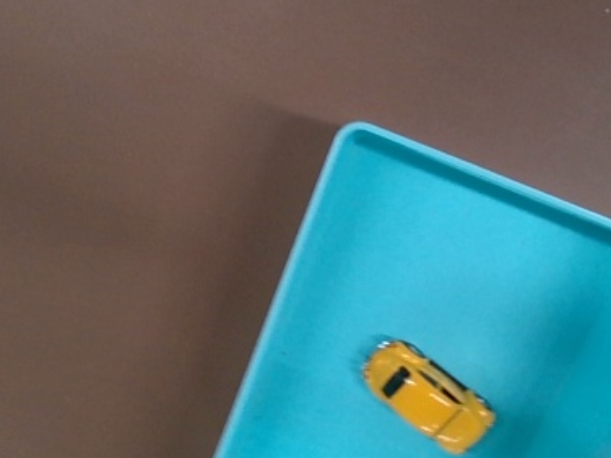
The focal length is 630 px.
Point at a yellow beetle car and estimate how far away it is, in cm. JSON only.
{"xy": [421, 392], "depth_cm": 45.9}
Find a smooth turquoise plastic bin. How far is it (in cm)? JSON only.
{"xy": [566, 314], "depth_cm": 46.8}
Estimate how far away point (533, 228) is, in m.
0.46
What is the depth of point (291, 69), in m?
0.44
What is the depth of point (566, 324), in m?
0.47
